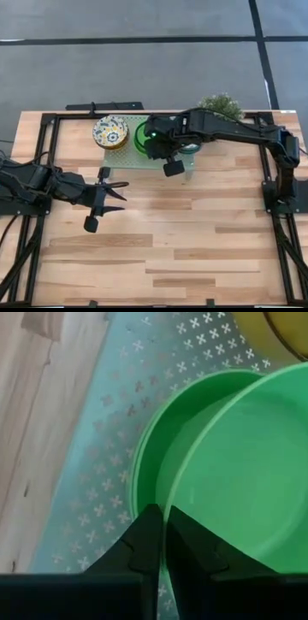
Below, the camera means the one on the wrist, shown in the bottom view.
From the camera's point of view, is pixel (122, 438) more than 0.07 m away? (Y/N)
Y
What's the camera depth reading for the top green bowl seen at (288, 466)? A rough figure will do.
0.14 m
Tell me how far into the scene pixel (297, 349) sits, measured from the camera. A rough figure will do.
0.16 m
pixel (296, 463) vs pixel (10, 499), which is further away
pixel (10, 499)
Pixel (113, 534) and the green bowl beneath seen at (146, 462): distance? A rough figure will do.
0.06 m
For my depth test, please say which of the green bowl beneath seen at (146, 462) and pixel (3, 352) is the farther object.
pixel (3, 352)
